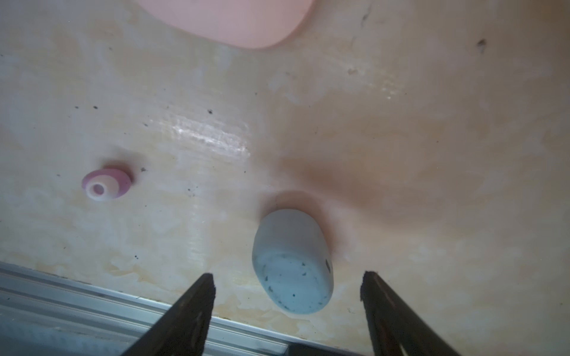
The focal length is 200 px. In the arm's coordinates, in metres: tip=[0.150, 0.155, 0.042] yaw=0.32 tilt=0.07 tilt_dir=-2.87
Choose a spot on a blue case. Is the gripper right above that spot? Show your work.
Blue case: at (293, 262)
Spot straight below the gripper: (288, 272)
Error right in the picture ≈ 0.003 m
Error up in the picture ≈ 0.008 m
Picture right, in the arm's axes = (cos(yaw), sin(yaw)) = (cos(0.32), sin(0.32)) = (0.949, 0.315)
Picture up, in the arm's axes = (-sin(yaw), cos(yaw)) = (-0.315, 0.949)
Move = error right * picture right + error up * picture up = 0.003 * (0.949, 0.315) + 0.008 * (-0.315, 0.949) = (0.000, 0.009) m
Goal = tip + move = (0.150, 0.155) + (0.000, 0.009) = (0.150, 0.164) m
Length of the move = sqrt(0.000^2 + 0.009^2) = 0.009 m
Lined up (within 0.02 m)? 0.009 < 0.02, so yes
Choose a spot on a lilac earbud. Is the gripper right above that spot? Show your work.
Lilac earbud: at (106, 184)
Spot straight below the gripper: (288, 272)
Error right in the picture ≈ -0.091 m
Error up in the picture ≈ 0.038 m
Picture right, in the arm's axes = (cos(yaw), sin(yaw)) = (cos(0.32), sin(0.32)) = (0.949, 0.315)
Picture up, in the arm's axes = (-sin(yaw), cos(yaw)) = (-0.315, 0.949)
Move = error right * picture right + error up * picture up = -0.091 * (0.949, 0.315) + 0.038 * (-0.315, 0.949) = (-0.098, 0.007) m
Goal = tip + move = (0.150, 0.155) + (-0.098, 0.007) = (0.052, 0.162) m
Length of the move = sqrt((-0.098)^2 + 0.007^2) = 0.098 m
Lined up (within 0.02 m)? 0.098 >= 0.02, so no
